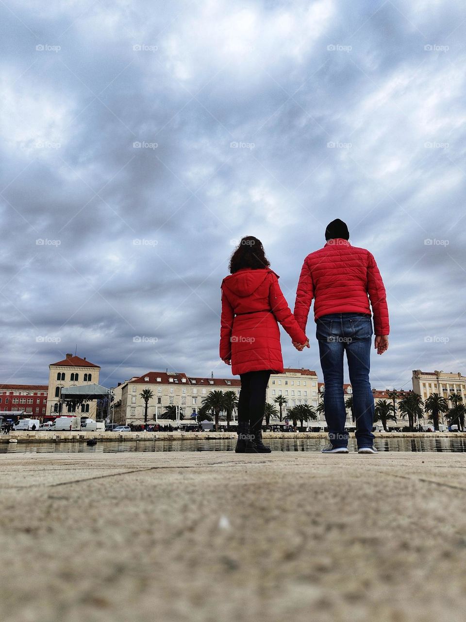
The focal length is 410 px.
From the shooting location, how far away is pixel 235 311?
5.01 m

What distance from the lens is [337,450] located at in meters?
4.59

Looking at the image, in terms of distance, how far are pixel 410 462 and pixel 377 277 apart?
3010 mm

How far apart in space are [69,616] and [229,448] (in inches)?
539

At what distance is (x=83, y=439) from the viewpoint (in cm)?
3672

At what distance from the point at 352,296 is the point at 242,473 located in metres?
3.53

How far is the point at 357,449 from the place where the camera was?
4953mm

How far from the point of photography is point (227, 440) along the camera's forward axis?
34156 mm

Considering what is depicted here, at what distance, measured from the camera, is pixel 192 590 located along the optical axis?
19.9 inches

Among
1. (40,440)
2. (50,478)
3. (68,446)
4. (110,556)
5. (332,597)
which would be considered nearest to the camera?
(332,597)

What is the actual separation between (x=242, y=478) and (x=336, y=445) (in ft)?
11.8

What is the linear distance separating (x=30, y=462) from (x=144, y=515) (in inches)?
109

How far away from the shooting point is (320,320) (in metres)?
4.93

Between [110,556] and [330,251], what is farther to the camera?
[330,251]

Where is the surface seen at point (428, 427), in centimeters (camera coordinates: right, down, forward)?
(3599, 2141, 7562)

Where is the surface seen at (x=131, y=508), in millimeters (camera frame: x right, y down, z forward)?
(-231, 451, 939)

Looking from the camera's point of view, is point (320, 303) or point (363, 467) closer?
point (363, 467)

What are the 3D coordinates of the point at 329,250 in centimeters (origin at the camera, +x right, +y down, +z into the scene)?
(120, -74, 507)

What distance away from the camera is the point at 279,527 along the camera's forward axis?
762 millimetres

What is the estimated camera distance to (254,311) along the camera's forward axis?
4832mm

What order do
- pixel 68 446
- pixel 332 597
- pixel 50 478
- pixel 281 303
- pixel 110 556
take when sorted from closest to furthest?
pixel 332 597
pixel 110 556
pixel 50 478
pixel 281 303
pixel 68 446

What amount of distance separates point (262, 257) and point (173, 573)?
4.74 m

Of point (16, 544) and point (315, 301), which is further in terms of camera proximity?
point (315, 301)
